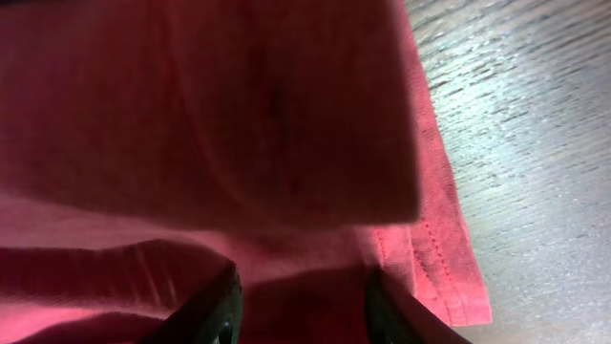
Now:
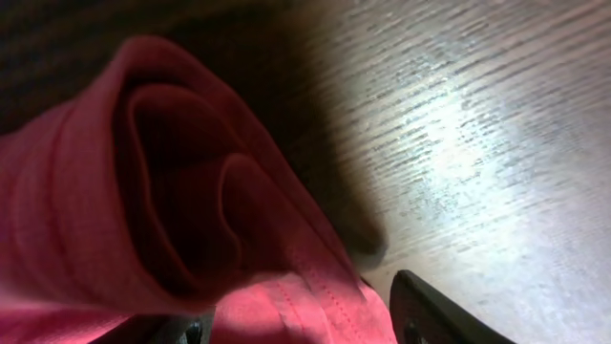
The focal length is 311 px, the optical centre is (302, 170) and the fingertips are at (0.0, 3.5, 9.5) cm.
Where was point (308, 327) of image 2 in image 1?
[391, 265]
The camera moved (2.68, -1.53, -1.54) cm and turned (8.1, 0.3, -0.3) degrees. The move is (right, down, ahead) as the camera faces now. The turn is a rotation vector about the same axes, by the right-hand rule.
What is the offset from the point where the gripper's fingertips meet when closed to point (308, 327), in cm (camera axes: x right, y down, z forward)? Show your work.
Match in image 1: (391, 265)
Lens distortion: small
Corrected for the turn = (391, 265) rotated by (-8.1, -0.3, 0.3) degrees = (394, 316)
Disparity in x = 394 - 308 = 86 px
Pixels from centre = 394 - 302 = 92 px
Depth = (focal length · move right - pixels from centre · move ahead) / disparity = (311 · 2.68 - 92 · (-1.54)) / 86 = (833.48 - (-141.68)) / 86 = 975.16 / 86 = 11.3 cm
Right of the camera = (x - centre x) · depth / focal length = (308 - 302) · 11.3 / 311 = 0.2 cm
Down from the camera = (y - centre y) · depth / focal length = (327 - 170) · 11.3 / 311 = 5.7 cm
From the fingertips = (right, down, depth) - fingertips = (0.2, 5.7, 11.3) - (0.0, 3.5, 9.5) = (0.2, 2.2, 1.8) cm
Between the fingers? no
